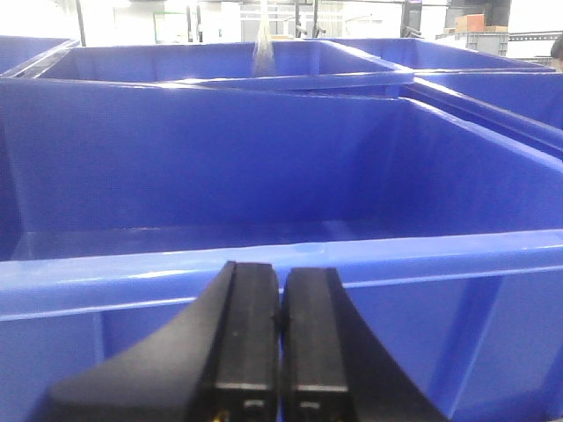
How far apart, point to point, are the point at (32, 96) and the blue bin wall at (265, 158)?
a: 11 centimetres b: 25 centimetres c: 17 centimetres
Answer:
b
how far away is the blue bin wall at (265, 158) from the camera in this shot
a: 111 centimetres b: 237 centimetres c: 52 centimetres d: 506 centimetres
Answer:
c
Guess how far the point at (562, 238) is from the lens.
a: 37 centimetres b: 13 centimetres c: 22 centimetres d: 8 centimetres
Answer:
c
Distance of the point at (533, 116) from the lens?
a: 73 centimetres b: 111 centimetres
Answer:
a
How far is the point at (361, 152) from where the picture was taken?
a: 81 centimetres b: 37 centimetres c: 119 centimetres d: 55 centimetres
Answer:
d
